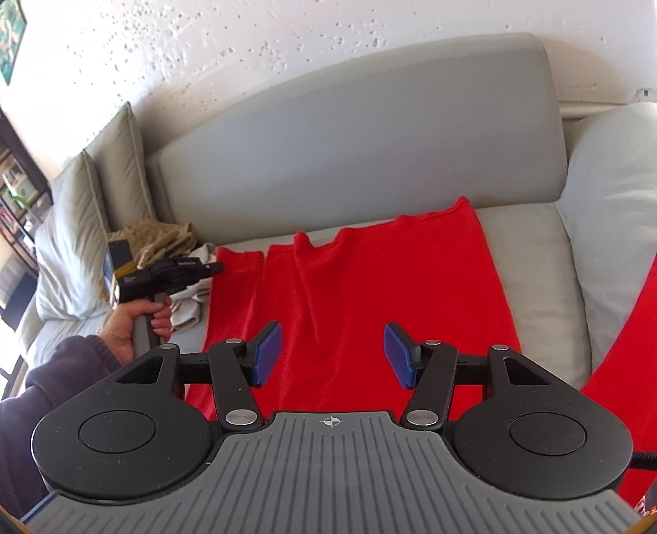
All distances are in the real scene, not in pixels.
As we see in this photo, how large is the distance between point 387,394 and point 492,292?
0.163 metres

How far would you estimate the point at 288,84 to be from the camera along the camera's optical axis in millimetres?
502

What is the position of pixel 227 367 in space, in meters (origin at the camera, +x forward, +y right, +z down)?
(0.079, -0.031, 0.030)

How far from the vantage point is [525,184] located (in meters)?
0.392

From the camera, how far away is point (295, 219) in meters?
0.582

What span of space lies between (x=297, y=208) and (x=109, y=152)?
0.579m

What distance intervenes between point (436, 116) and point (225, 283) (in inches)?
17.18

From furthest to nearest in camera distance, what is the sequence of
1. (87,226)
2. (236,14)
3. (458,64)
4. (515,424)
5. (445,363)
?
1. (87,226)
2. (236,14)
3. (458,64)
4. (445,363)
5. (515,424)

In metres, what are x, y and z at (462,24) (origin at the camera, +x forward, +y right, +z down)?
(0.384, 0.222, -0.417)

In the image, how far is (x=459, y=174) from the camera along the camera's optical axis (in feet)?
1.410

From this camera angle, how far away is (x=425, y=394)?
68 millimetres

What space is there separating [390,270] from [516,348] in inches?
7.69

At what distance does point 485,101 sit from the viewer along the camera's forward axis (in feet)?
1.203

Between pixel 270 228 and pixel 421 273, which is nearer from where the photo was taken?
pixel 421 273

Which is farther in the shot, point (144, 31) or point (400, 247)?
point (144, 31)

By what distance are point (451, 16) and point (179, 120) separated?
699mm

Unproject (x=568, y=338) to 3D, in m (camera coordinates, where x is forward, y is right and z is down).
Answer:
(0.251, 0.247, 0.082)

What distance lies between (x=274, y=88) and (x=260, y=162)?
156mm

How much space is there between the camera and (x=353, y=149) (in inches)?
18.92

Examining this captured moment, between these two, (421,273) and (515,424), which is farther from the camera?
(421,273)

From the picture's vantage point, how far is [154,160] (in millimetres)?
697

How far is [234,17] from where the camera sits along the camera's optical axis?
459mm

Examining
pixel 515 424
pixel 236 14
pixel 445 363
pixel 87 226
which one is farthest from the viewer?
pixel 87 226
